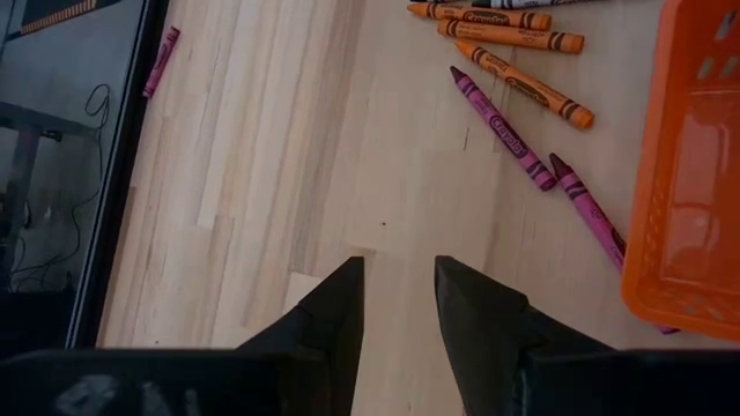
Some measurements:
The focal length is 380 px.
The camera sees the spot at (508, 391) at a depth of 2.6 inches.
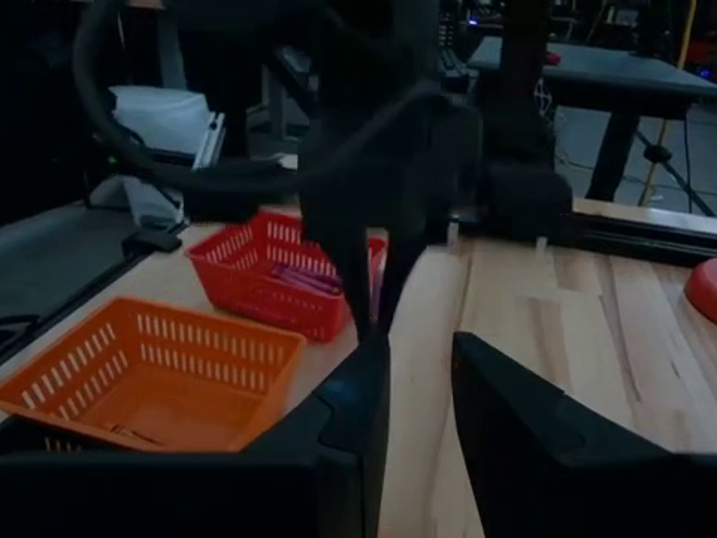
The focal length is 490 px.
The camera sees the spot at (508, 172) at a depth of 22.0 inches.
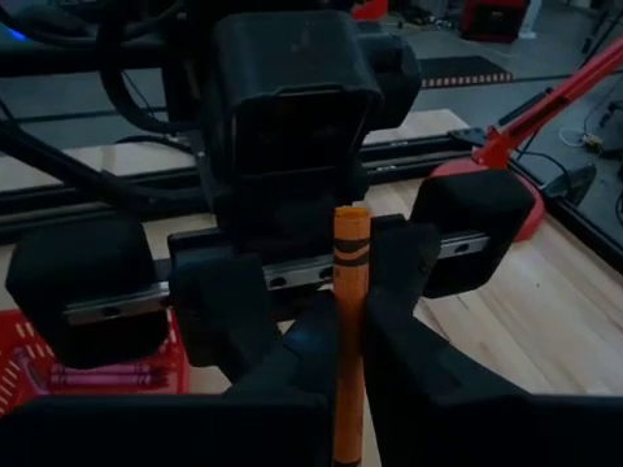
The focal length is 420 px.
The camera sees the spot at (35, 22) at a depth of 28.0 inches.
